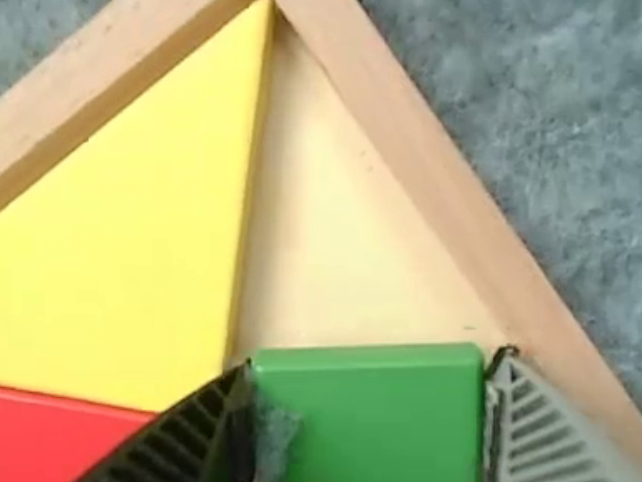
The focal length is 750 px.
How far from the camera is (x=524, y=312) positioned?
12.2 centimetres

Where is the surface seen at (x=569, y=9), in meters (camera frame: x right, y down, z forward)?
(0.039, -0.036, 0.122)

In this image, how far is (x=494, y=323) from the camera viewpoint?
127 millimetres

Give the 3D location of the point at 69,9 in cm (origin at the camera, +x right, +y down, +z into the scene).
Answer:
(-4.2, -3.8, 12.7)

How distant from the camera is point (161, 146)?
119 millimetres

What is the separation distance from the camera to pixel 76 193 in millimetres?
122

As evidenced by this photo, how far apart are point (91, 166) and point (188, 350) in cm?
3.4

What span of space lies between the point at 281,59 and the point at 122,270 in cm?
4.3

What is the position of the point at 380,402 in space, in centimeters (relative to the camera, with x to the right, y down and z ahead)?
(0.9, 2.5, 11.8)

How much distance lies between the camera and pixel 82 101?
0.393ft

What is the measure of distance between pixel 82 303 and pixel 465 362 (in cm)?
6.3

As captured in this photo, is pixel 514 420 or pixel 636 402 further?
pixel 636 402

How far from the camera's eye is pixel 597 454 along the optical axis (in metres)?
0.097

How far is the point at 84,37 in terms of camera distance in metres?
0.119

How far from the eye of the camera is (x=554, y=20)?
4.82 inches

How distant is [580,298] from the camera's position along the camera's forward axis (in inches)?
5.11

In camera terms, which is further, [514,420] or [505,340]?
[505,340]

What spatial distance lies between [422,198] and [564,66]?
31mm

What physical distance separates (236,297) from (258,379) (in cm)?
1.5
